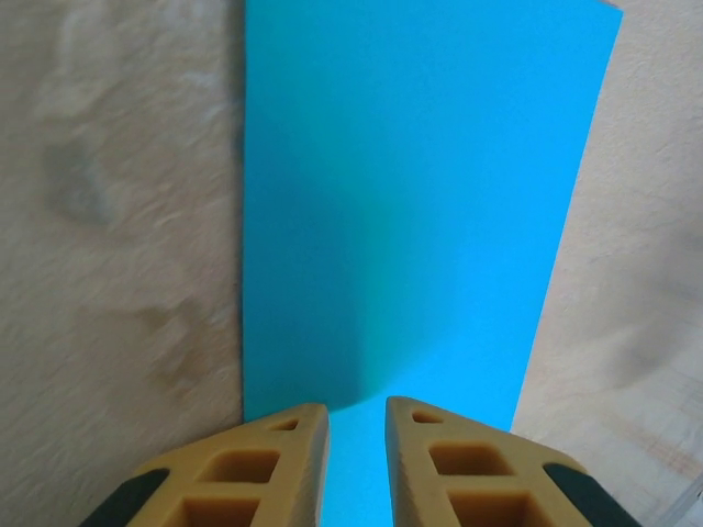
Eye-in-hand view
Input: What's the 3D distance the point at <480, 449> to the point at <375, 202>?
Output: 0.046m
Input: What's the 3D distance the point at <378, 141> to the point at <302, 395>?
Output: 0.051m
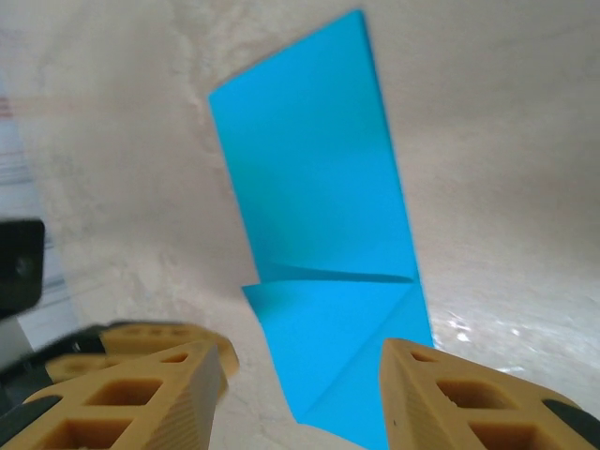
Input: What's the 3D distance the point at <28, 53> to the point at <363, 225>?
Output: 0.459m
Input: What's the 3D distance the point at <405, 150> to the point at <551, 102>?
Output: 0.045m
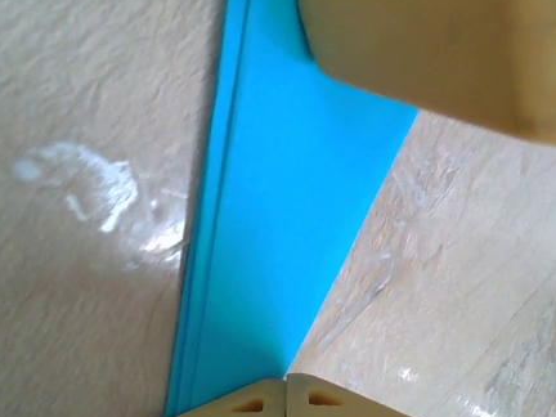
Input: What's the 3D distance the point at <95, 362> to the point at <162, 373>?
Output: 0.012m
Input: What's the 3D distance the point at <314, 413> to the point at <184, 196>?
Output: 0.038m
